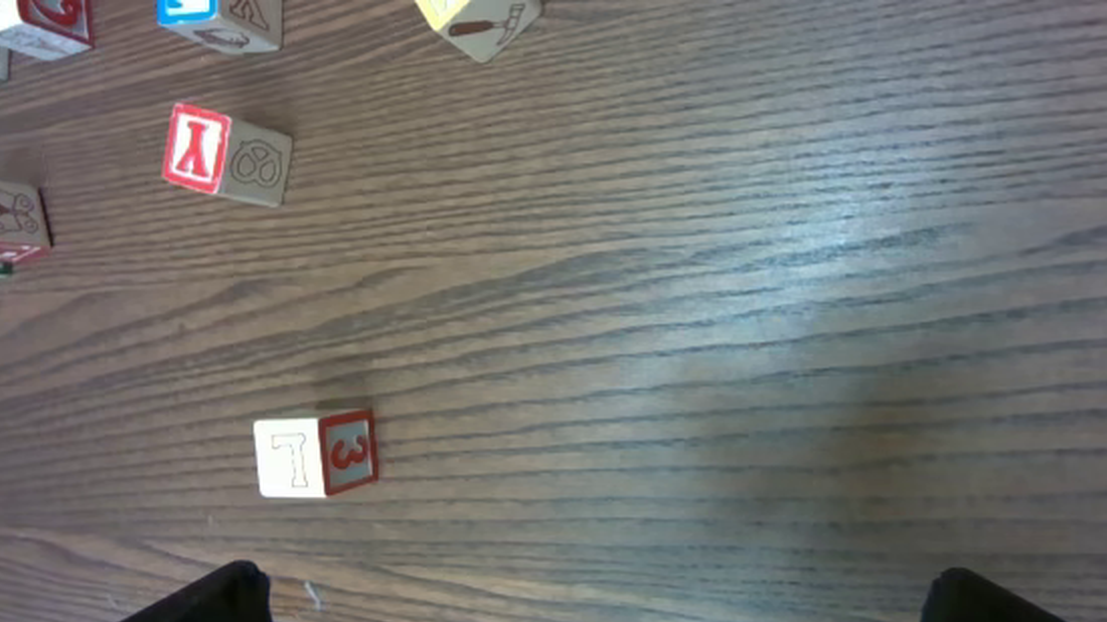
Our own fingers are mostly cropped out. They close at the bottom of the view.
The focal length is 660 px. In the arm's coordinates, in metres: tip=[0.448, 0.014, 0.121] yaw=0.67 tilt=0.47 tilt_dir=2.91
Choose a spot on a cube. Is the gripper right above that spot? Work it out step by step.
Cube: at (319, 451)
Going straight down, the gripper lands at: (731, 441)
Error right in the picture ~ -0.143 m
Error up in the picture ~ -0.008 m
Picture right, in the arm's axes = (cos(yaw), sin(yaw)) = (cos(0.67), sin(0.67)) = (0.784, 0.621)
Picture up, in the arm's axes = (-sin(yaw), cos(yaw)) = (-0.621, 0.784)
Move = error right * picture right + error up * picture up = -0.143 * (0.784, 0.621) + (-0.008) * (-0.621, 0.784) = (-0.107, -0.095) m
New position = tip + move = (0.448, 0.014) + (-0.107, -0.095) = (0.341, -0.081) m
Length of the move = sqrt((-0.107)**2 + (-0.095)**2) = 0.143 m
Lined up (within 0.02 m)? 0.143 >= 0.02, so no
